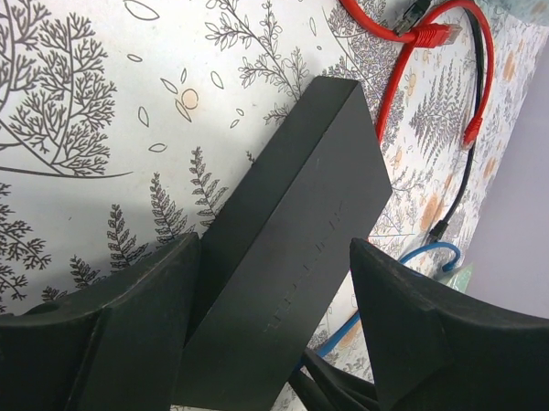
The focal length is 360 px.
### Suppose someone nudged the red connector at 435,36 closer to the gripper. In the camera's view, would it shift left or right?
left

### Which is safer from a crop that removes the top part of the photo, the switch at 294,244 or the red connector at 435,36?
the switch

